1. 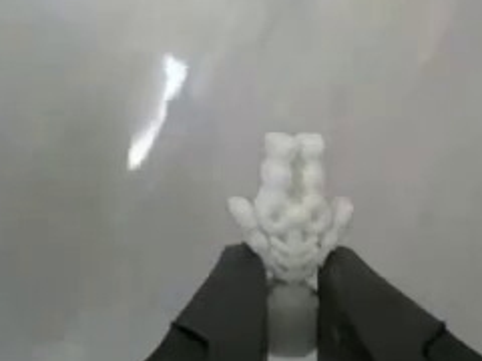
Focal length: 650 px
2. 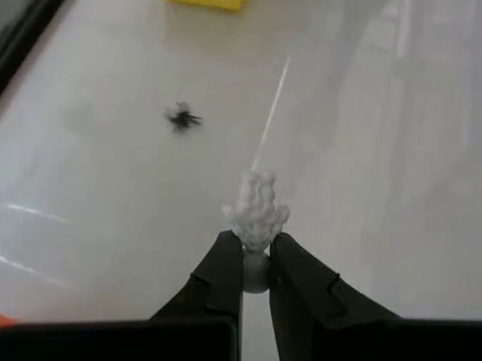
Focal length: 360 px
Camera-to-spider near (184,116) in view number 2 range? 32.8 cm
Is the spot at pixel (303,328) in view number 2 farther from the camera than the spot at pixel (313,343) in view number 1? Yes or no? No
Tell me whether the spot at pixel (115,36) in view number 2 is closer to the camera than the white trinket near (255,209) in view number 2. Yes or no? No
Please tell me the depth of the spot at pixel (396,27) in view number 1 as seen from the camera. 16.3 cm
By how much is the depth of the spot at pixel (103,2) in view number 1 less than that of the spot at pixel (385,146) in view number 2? 16.8 cm
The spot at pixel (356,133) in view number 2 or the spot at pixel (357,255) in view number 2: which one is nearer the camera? The spot at pixel (357,255) in view number 2
